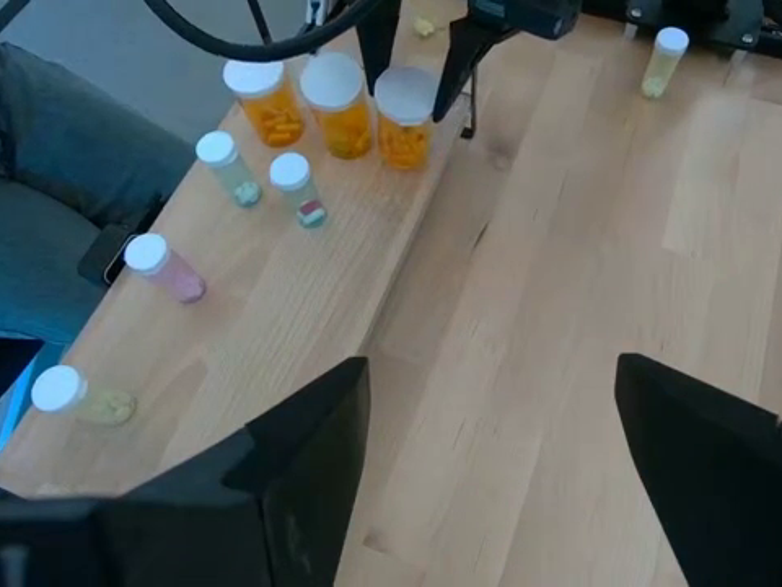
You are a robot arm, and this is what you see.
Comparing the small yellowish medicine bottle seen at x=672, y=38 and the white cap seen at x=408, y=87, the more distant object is the small yellowish medicine bottle.
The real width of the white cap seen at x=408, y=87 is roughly 4.0cm.
